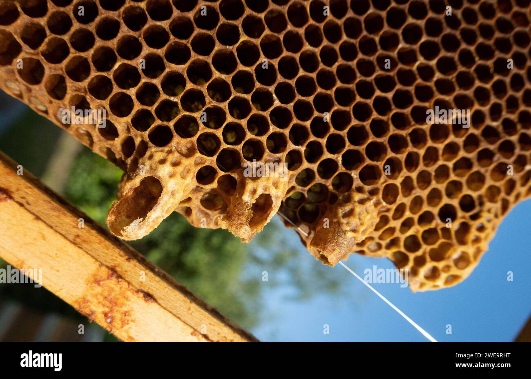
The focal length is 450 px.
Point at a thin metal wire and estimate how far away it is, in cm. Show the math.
Location: (373, 288)
Edge pixels: (279, 210), (436, 341)
Size in the image = √((436 − 279)² + (341 − 210)²) = 204 px
Physical size ≈ 4.9 cm
Distance from the camera = focal length × physical size / size in the image = 450 × 4.9 / 204 = 10.8 cm
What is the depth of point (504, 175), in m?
0.101
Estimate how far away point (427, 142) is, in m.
0.093
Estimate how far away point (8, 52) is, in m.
0.077
